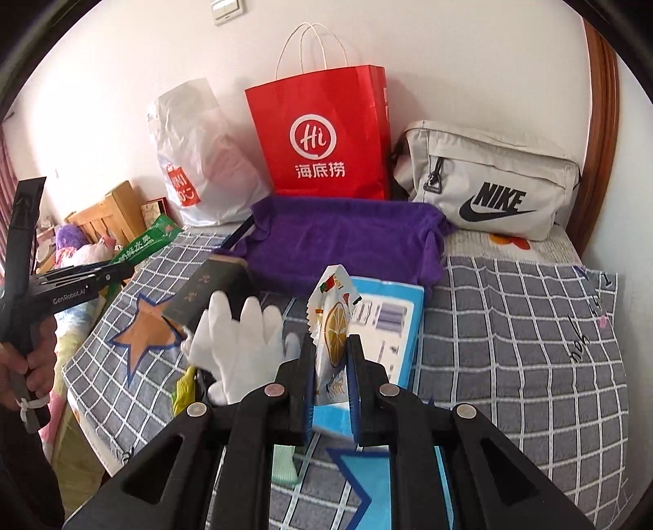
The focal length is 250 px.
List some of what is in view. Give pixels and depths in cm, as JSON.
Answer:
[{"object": "white sweet wrapper", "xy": [333, 326], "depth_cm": 11.0}, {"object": "purple cloth tray", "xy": [347, 241], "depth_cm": 40.5}, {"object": "grey pouch", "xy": [490, 179], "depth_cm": 32.0}, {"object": "blue tissue pack", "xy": [392, 322], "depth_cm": 22.2}, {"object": "green packet", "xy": [149, 245], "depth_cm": 21.7}, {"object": "white glove", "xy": [241, 347], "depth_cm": 20.3}]

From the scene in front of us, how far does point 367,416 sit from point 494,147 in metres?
0.424

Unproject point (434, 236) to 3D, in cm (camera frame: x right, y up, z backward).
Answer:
(14.9, 6.0, -34.0)

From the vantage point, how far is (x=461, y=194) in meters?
0.353

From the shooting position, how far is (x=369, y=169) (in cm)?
40.0

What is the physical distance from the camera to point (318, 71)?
29.6 cm

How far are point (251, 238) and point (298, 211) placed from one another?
0.110m

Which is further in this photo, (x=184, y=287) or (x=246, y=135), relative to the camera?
(x=246, y=135)

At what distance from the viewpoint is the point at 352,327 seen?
0.225m

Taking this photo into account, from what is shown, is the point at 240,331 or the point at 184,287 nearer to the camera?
the point at 240,331

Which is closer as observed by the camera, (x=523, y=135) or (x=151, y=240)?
(x=151, y=240)

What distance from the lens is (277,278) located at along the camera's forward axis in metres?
0.326

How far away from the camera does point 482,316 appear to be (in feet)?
0.871

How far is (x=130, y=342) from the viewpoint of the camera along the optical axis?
1.033 ft

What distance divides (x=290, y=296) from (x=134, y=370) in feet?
0.909

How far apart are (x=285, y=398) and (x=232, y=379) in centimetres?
13.4

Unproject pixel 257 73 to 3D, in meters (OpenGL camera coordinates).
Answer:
(-0.164, 0.453, -0.402)

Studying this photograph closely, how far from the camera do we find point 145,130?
1.826ft
